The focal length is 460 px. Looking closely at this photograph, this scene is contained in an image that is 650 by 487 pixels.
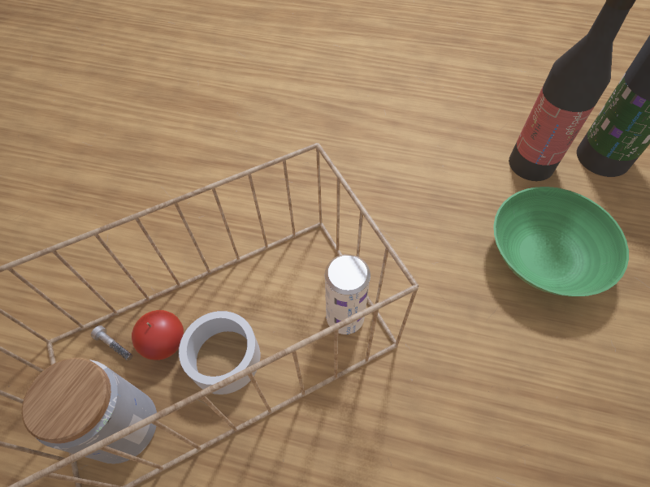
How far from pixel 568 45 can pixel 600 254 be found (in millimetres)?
526

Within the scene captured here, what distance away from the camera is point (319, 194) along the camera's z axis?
65.5 centimetres

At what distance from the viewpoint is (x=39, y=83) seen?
918 mm

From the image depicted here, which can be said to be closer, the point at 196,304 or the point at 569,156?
the point at 196,304

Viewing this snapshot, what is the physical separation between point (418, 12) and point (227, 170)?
59.1 cm

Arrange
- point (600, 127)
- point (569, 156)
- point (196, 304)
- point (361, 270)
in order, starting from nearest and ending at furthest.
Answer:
1. point (361, 270)
2. point (196, 304)
3. point (600, 127)
4. point (569, 156)

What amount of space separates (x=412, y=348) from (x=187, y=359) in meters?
0.29

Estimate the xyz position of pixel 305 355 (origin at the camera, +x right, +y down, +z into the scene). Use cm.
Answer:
(-2.7, 15.1, 61.5)

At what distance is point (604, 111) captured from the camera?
71.2cm

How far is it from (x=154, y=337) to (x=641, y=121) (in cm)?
74.0

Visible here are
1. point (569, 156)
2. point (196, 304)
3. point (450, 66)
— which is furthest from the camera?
point (450, 66)

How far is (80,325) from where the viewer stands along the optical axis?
24.70 inches

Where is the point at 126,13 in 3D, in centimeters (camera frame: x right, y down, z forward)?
(-45.0, -52.2, 104.0)

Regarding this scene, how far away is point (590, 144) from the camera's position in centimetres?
75.3

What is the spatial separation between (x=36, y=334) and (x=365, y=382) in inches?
17.03

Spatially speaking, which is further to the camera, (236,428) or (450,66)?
(450,66)

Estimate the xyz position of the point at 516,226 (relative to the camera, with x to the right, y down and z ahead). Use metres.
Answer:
(0.293, -0.027, 0.703)

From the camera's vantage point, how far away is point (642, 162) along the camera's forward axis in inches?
30.81

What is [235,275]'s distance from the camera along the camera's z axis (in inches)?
26.80

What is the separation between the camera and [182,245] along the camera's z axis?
710mm

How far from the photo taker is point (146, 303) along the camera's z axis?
659 millimetres

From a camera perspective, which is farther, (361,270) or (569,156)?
(569,156)

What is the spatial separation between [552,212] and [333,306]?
1.278 feet
